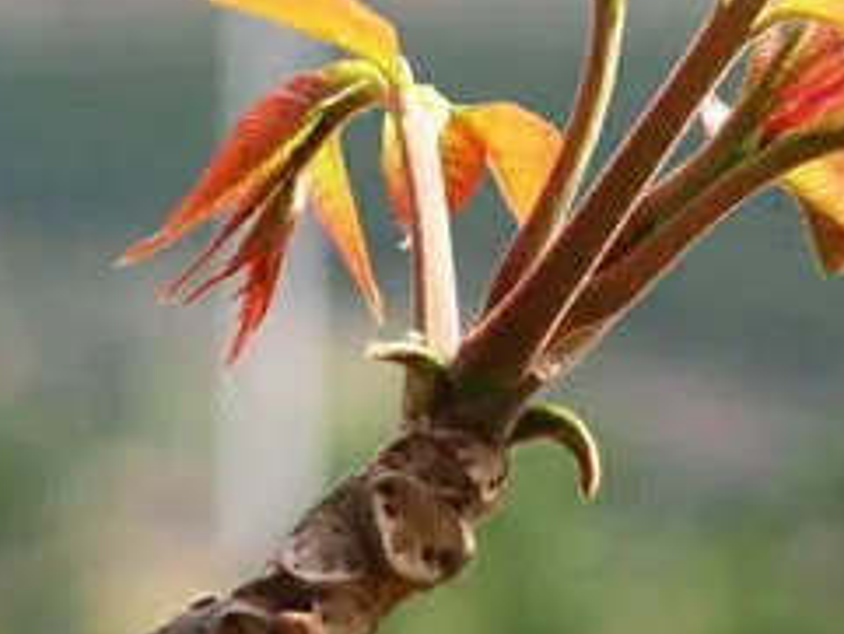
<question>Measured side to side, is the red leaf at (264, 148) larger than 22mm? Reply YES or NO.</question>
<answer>NO.</answer>
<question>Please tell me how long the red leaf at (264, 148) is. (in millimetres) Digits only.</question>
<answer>41</answer>
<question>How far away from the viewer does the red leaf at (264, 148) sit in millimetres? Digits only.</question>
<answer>592</answer>
